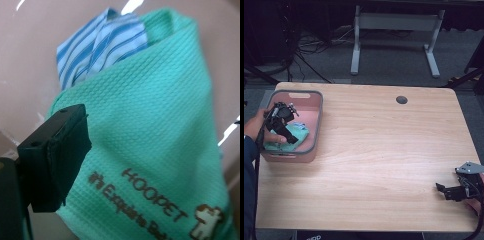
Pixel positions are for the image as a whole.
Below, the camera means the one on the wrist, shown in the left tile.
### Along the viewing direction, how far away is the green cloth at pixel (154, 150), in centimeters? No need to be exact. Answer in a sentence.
Relative to the camera, the green cloth at pixel (154, 150) sits at a depth of 13 centimeters.

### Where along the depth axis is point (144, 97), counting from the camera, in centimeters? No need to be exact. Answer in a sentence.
The estimated depth of point (144, 97) from the camera is 13 centimeters.

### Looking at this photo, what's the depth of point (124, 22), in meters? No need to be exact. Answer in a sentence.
From the lens, point (124, 22) is about 0.13 meters away.

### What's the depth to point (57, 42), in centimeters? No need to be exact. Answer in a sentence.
Point (57, 42) lies at roughly 16 centimeters from the camera.

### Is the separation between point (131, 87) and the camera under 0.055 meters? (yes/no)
No.

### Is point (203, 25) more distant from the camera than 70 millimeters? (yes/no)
Yes.

